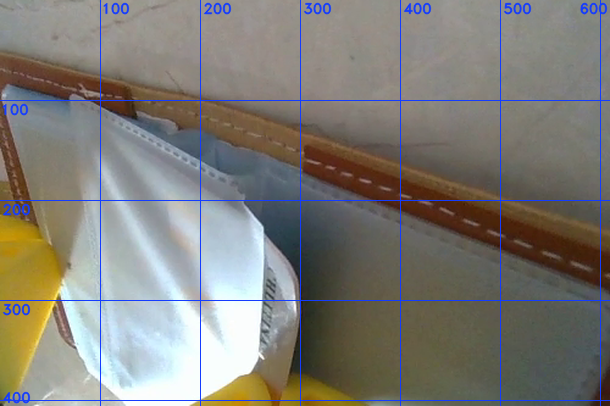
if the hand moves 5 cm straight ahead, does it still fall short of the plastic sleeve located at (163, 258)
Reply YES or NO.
NO
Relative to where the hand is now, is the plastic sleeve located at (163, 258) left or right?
left
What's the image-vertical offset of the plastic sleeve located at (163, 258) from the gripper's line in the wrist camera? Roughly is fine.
up 2 cm
